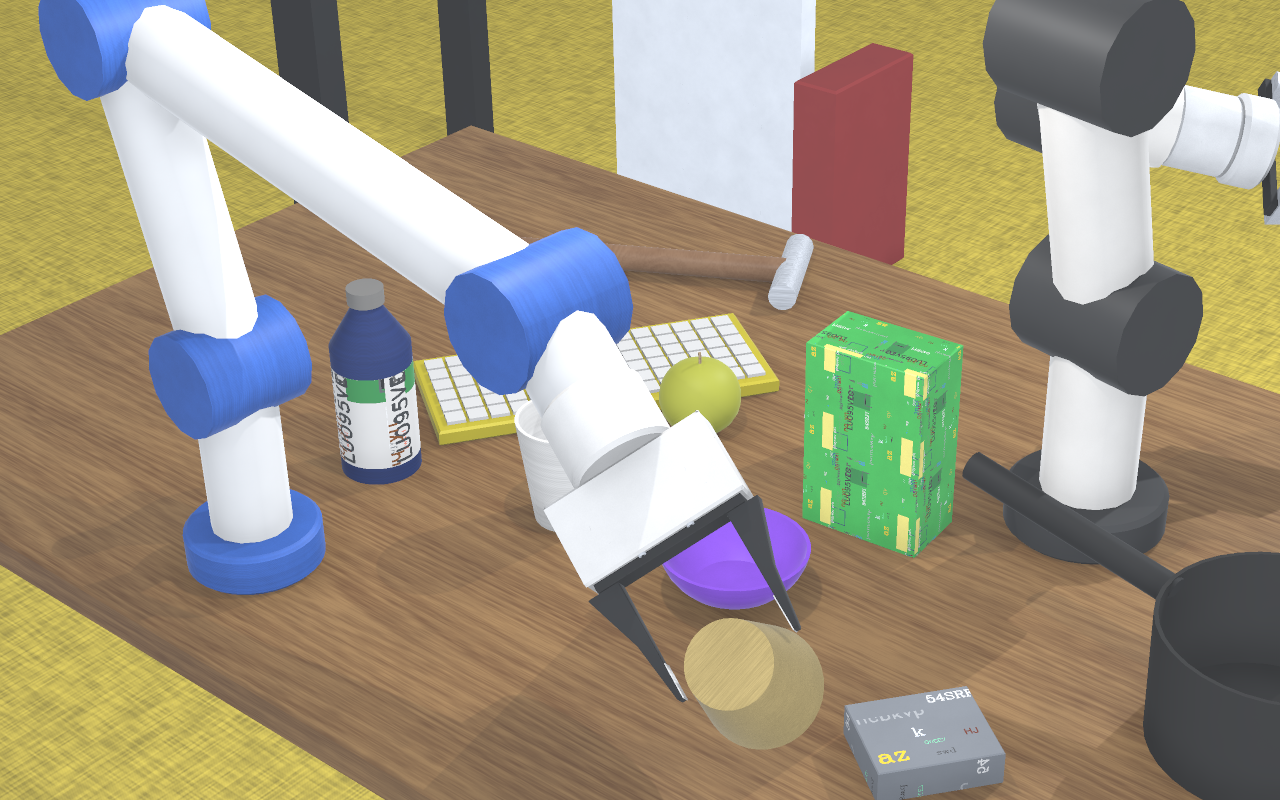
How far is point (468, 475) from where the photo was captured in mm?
1699

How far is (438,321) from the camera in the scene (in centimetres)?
193.2

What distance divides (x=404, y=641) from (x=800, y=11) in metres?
2.081

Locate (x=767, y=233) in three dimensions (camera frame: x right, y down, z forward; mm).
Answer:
(128, -168, 2079)

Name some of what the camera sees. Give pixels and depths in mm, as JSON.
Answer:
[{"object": "box", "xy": [881, 432], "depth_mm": 1547}]

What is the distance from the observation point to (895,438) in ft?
5.058

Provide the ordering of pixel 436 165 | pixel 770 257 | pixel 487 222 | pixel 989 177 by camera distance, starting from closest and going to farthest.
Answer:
pixel 487 222 → pixel 770 257 → pixel 436 165 → pixel 989 177

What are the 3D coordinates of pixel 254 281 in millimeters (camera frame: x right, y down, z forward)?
(-375, -115, 2011)

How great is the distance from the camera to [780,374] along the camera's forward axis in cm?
183.2

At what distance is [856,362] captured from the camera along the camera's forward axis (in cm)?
153.3

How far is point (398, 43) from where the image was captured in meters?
4.651

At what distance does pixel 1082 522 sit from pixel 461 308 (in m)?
0.463

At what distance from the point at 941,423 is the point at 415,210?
46.3 cm

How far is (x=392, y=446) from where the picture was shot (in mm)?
1675

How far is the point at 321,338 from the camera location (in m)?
1.908

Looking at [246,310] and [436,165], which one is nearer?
[246,310]

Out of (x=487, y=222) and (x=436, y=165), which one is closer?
(x=487, y=222)

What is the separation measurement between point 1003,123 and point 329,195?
23.88 inches
